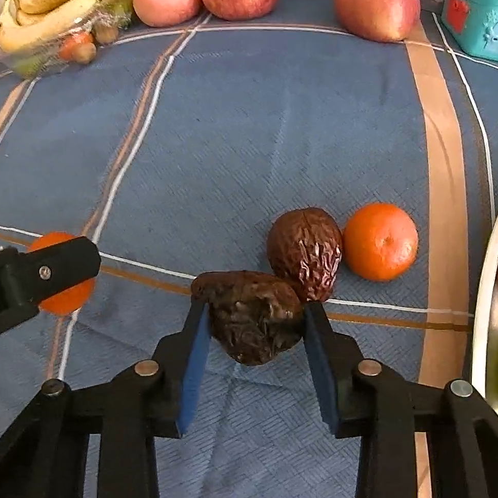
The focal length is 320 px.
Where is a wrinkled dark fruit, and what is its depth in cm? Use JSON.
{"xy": [256, 312], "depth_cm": 10.2}
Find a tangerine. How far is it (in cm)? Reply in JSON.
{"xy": [378, 235], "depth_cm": 12.7}
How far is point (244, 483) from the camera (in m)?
0.114
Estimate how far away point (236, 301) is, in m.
0.104
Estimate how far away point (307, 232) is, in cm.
13.2
